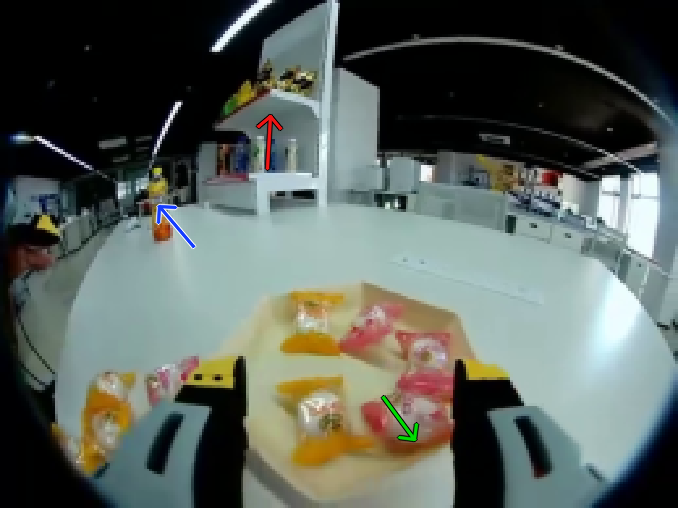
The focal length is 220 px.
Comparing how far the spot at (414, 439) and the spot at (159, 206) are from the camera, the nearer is the spot at (414, 439).
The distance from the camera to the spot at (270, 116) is 96.1 centimetres.
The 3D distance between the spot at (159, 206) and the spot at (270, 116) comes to 78.7 centimetres.
